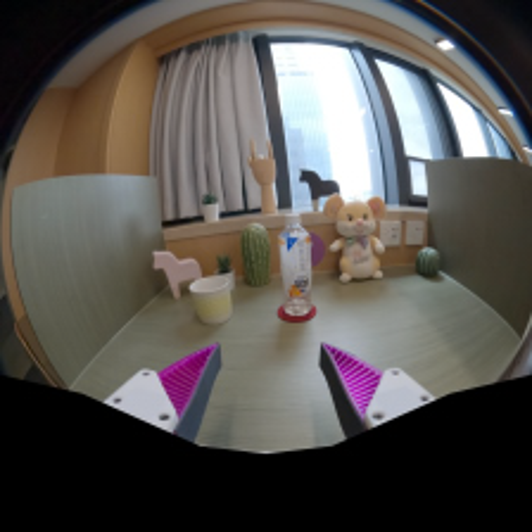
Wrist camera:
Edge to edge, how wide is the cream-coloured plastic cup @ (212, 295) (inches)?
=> approx. 3.3 inches
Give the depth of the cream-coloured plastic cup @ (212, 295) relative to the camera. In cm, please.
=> approx. 41.7 centimeters
